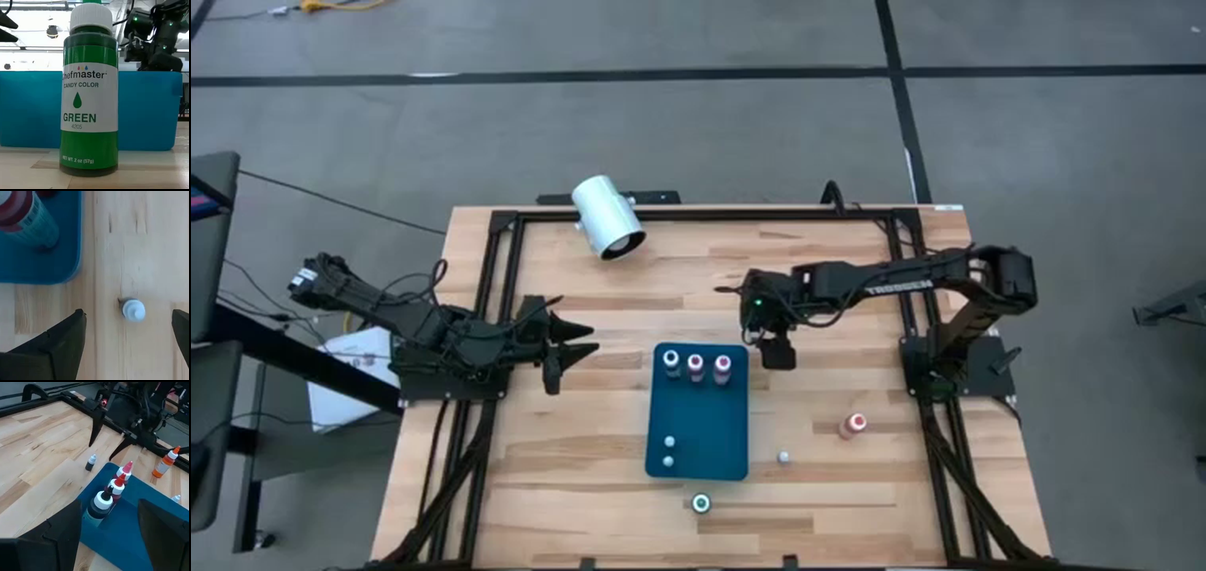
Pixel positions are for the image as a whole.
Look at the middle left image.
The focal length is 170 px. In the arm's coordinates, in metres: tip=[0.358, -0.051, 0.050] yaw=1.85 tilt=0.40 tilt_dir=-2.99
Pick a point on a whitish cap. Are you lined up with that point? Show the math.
Whitish cap: pixel (132, 309)
Going straight down, the gripper lands at: (125, 311)
Gap right in the image ≈ 0.006 m
Gap up in the image ≈ 0.002 m
Image right, in the arm's axes = (cos(yaw), sin(yaw)) = (cos(1.85), sin(1.85)) = (-0.276, 0.961)
Image up, in the arm's axes = (-sin(yaw), cos(yaw)) = (-0.961, -0.276)
Move = gap right × image right + gap up × image up = 0.006 × (-0.276, 0.961) + 0.002 × (-0.961, -0.276) = (-0.004, 0.005) m
Goal = tip + move = (0.358, -0.051) + (-0.004, 0.005) = (0.354, -0.046) m
Length of the move = √((-0.004)² + 0.005²) = 0.006 m
Lined up (within 0.02 m)? 0.006 < 0.02, so yes
